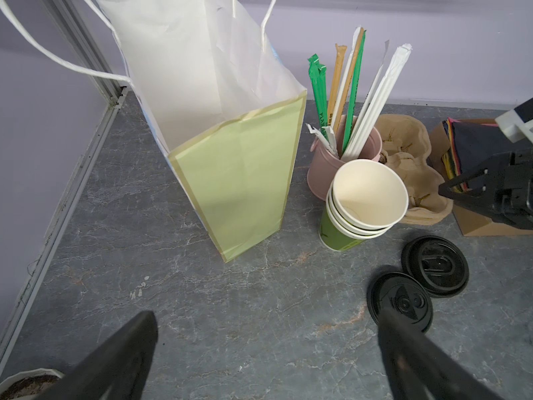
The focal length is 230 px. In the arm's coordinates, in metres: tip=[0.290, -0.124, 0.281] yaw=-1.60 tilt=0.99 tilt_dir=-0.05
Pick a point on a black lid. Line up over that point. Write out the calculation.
Black lid: pixel (435, 263)
Where the gripper would land: (253, 333)
Offset right in the picture ≈ 0.281 m
Offset up in the picture ≈ 0.087 m
Picture right, in the arm's axes = (cos(yaw), sin(yaw)) = (cos(-1.60), sin(-1.60)) = (-0.029, -1.000)
Picture up, in the arm's axes = (-sin(yaw), cos(yaw)) = (1.000, -0.029)
Move = offset right * picture right + offset up * picture up = 0.281 * (-0.029, -1.000) + 0.087 * (1.000, -0.029) = (0.079, -0.284) m
Target = tip + move = (0.290, -0.124) + (0.079, -0.284) = (0.369, -0.408) m
Length of the move = sqrt(0.079^2 + (-0.284)^2) = 0.295 m
Lined up to begin with (within 0.02 m)? 0.295 >= 0.02, so no
